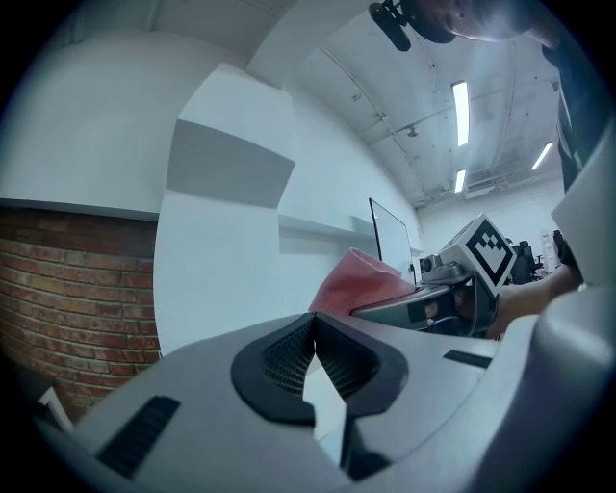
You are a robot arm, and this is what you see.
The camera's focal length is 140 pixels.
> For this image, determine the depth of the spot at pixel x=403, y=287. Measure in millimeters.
It's 135 mm away.
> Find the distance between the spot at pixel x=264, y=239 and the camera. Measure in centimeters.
Roughly 51.9 cm from the viewpoint.
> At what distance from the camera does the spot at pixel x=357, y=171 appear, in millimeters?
The spot at pixel x=357, y=171 sits about 1345 mm away.
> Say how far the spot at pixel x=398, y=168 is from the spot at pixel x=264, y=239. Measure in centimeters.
It comes to 312.7 cm.
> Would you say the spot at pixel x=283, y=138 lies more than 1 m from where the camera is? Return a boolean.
false
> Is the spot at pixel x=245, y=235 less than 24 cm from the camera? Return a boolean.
false
